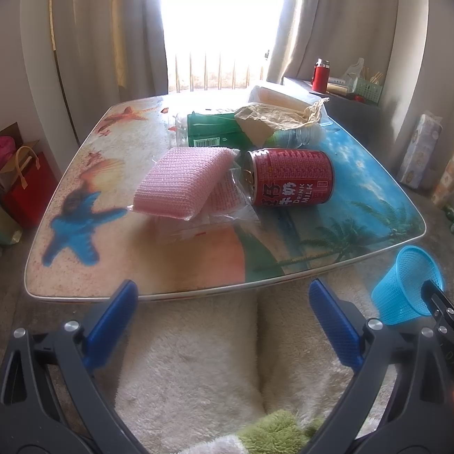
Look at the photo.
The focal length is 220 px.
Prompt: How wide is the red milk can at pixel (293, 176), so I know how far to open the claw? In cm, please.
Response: 6.1 centimetres

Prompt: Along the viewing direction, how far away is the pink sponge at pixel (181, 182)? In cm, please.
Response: 19.0 centimetres

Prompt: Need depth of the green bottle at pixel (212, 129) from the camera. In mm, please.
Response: 263 millimetres

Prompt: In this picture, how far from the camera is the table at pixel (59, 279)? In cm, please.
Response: 17.5 centimetres

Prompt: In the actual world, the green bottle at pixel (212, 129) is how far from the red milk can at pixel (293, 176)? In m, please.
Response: 0.129 metres

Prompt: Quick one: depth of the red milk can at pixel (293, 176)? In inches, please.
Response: 7.9 inches

